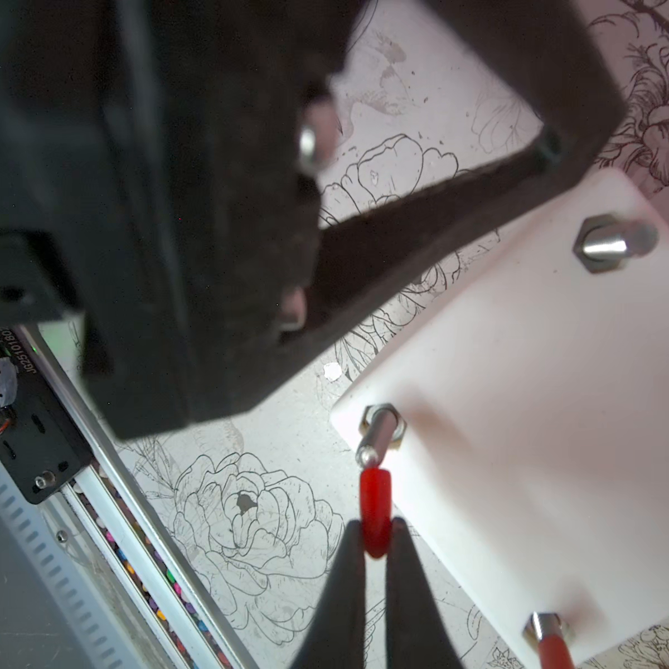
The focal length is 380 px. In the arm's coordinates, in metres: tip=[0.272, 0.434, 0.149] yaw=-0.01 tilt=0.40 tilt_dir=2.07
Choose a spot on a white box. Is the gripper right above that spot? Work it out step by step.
White box: pixel (601, 406)
Where the gripper would land: (392, 486)
Offset right in the image ≈ 0.058 m
Offset up in the image ≈ 0.031 m
Image right, in the arm's axes = (cos(yaw), sin(yaw)) = (cos(-0.01), sin(-0.01)) = (1.000, -0.010)
Image up, in the arm's axes = (-sin(yaw), cos(yaw)) = (0.010, 1.000)
Move = offset right * image right + offset up * image up = 0.058 * (1.000, -0.010) + 0.031 * (0.010, 1.000) = (0.058, 0.030) m
Target = tip + move = (0.272, 0.434) + (0.058, 0.030) = (0.330, 0.464) m
Length of the move = sqrt(0.058^2 + 0.030^2) = 0.065 m
Lined up (within 0.02 m)? 0.065 >= 0.02, so no
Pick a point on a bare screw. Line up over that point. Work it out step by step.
Bare screw: pixel (378, 431)
Where the gripper would land: (392, 486)
Offset right in the image ≈ -0.003 m
Offset up in the image ≈ 0.022 m
Image right, in the arm's axes = (cos(yaw), sin(yaw)) = (cos(-0.01), sin(-0.01)) = (1.000, -0.010)
Image up, in the arm's axes = (-sin(yaw), cos(yaw)) = (0.010, 1.000)
Move = offset right * image right + offset up * image up = -0.003 * (1.000, -0.010) + 0.022 * (0.010, 1.000) = (-0.003, 0.022) m
Target = tip + move = (0.272, 0.434) + (-0.003, 0.022) = (0.269, 0.456) m
Length of the move = sqrt((-0.003)^2 + 0.022^2) = 0.022 m
Lined up already (within 0.02 m)? 0.022 >= 0.02, so no
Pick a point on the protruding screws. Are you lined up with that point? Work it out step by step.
Protruding screws: pixel (612, 240)
Where the gripper would land: (392, 486)
Offset right in the image ≈ 0.055 m
Offset up in the image ≈ 0.072 m
Image right, in the arm's axes = (cos(yaw), sin(yaw)) = (cos(-0.01), sin(-0.01)) = (1.000, -0.010)
Image up, in the arm's axes = (-sin(yaw), cos(yaw)) = (0.010, 1.000)
Move = offset right * image right + offset up * image up = 0.055 * (1.000, -0.010) + 0.072 * (0.010, 1.000) = (0.056, 0.071) m
Target = tip + move = (0.272, 0.434) + (0.056, 0.071) = (0.328, 0.505) m
Length of the move = sqrt(0.056^2 + 0.071^2) = 0.090 m
Lined up (within 0.02 m)? 0.090 >= 0.02, so no
